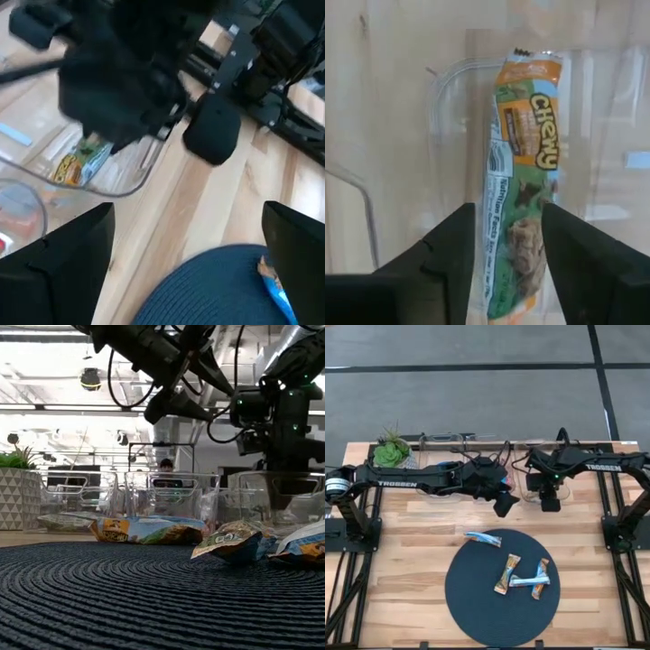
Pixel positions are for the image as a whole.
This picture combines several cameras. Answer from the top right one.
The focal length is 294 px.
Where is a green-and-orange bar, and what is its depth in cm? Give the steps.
Position in the image: (521, 162)
Edge pixels: (484, 185), (555, 191)
Span in the image = sqrt((555 - 484)**2 + (191 - 185)**2) = 71 px
True span ~ 3.6 cm
Distance = focal length * true span / span in the image = 294 * 3.6 / 71 = 14.9 cm
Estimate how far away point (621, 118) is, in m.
0.16
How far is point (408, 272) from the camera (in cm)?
5.9
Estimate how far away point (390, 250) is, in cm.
17.1
